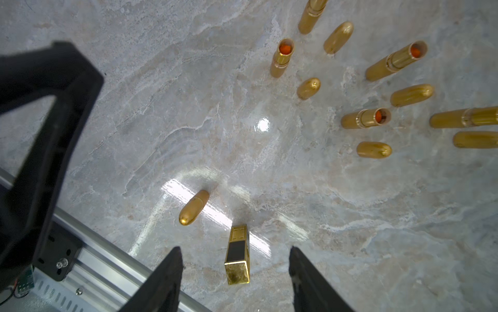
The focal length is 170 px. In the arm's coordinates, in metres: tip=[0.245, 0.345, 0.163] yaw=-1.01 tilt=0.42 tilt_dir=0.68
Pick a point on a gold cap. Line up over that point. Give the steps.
Gold cap: pixel (336, 40)
Going straight down, the gripper lands at: (245, 189)
Gap right in the image ≈ 0.105 m
Gap up in the image ≈ 0.170 m
Image right, in the arm's axes = (cos(yaw), sin(yaw)) = (cos(-1.01), sin(-1.01)) = (0.532, -0.847)
Image up, in the arm's axes = (-sin(yaw), cos(yaw)) = (0.847, 0.532)
Move = gap right * image right + gap up * image up = 0.105 * (0.532, -0.847) + 0.170 * (0.847, 0.532) = (0.200, 0.002) m
Target = tip + move = (0.245, 0.345) + (0.200, 0.002) = (0.445, 0.347) m
Length of the move = sqrt(0.200^2 + 0.002^2) = 0.200 m
Lined up already (within 0.02 m)? 0.200 >= 0.02, so no
